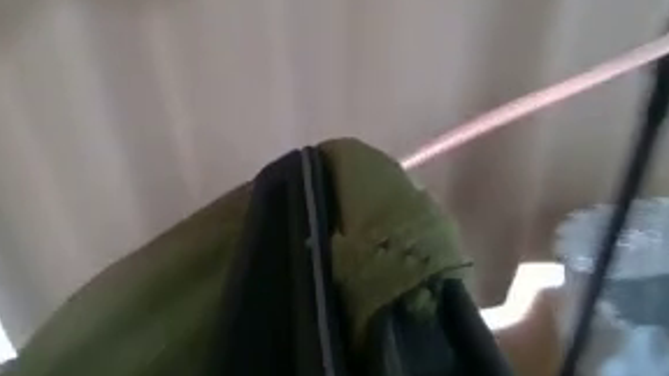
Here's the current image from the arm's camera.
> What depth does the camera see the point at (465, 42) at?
0.867 metres
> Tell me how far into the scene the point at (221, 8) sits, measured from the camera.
0.690 metres
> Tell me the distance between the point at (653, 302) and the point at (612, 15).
0.372 metres
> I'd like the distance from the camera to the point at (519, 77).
0.942 metres
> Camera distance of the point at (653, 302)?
0.999 metres
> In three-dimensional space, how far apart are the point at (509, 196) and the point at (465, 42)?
0.291 metres
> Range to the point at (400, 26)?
0.811 metres
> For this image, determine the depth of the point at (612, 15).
0.916 metres
